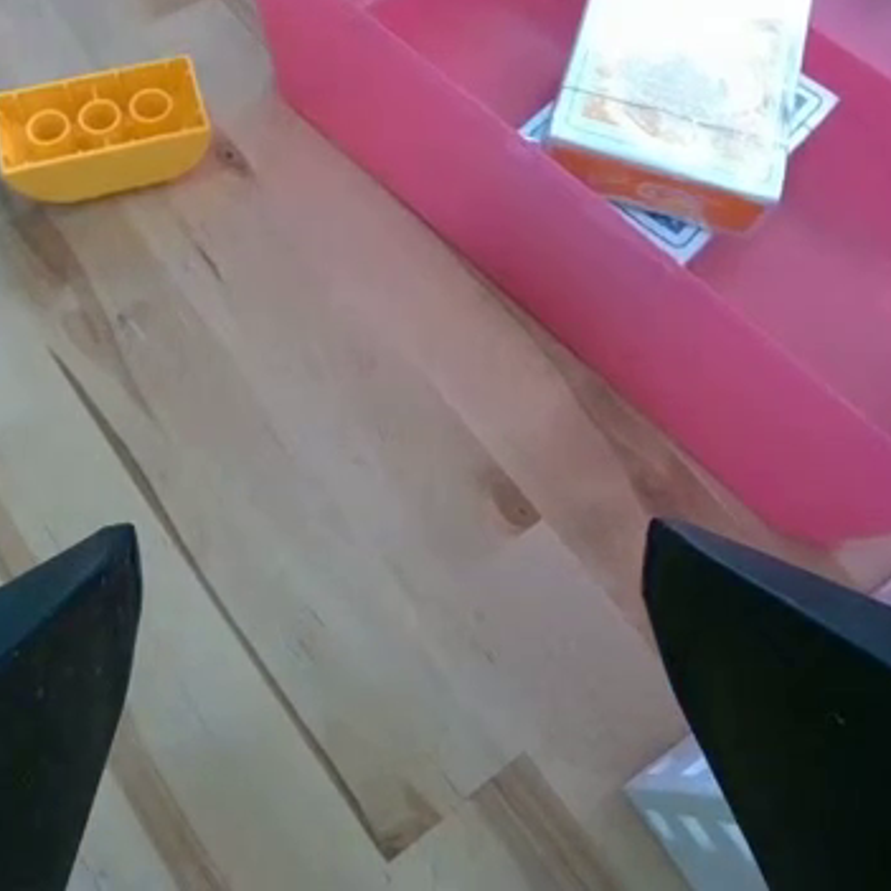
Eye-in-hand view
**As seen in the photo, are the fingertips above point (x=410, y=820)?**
yes

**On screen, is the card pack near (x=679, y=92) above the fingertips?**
yes

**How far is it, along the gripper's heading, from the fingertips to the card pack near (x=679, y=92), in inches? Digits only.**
6.3

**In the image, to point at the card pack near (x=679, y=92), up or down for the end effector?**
up

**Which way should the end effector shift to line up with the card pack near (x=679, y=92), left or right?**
right

